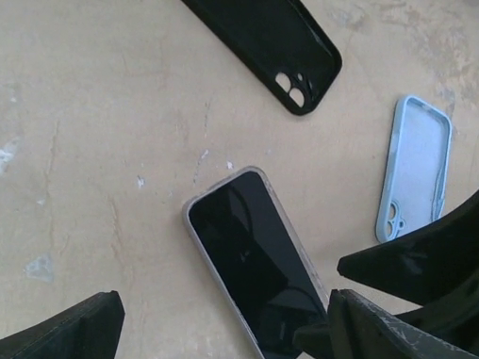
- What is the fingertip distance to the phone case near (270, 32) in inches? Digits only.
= 10.2
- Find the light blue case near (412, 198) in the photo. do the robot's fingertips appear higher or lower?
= lower
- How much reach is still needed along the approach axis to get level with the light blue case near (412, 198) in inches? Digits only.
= 8.5
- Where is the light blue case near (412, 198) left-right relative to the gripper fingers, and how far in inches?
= right by 6.8
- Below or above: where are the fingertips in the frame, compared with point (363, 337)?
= above
